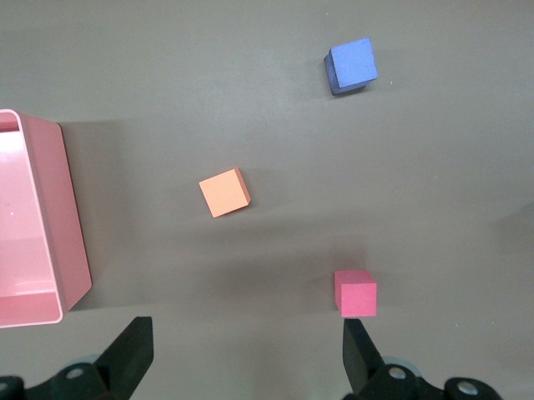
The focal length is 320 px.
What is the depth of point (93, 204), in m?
0.57
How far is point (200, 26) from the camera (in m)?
0.52
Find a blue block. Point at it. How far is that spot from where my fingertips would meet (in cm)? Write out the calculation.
Where the fingertips would meet: pixel (249, 325), depth ~ 16.4 cm
Blue block: pixel (349, 62), depth ~ 47.0 cm
Forward = object depth - fingertip depth = 47.0 - 16.4 = 30.6 cm
Right of the fingertips ~ 12.7 cm
Down from the fingertips ~ -26.9 cm
Distance = sqrt(forward**2 + right**2 + down**2) = sqrt(30.6**2 + 12.7**2 + (-26.9)**2) = 42.7 cm
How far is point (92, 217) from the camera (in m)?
0.57
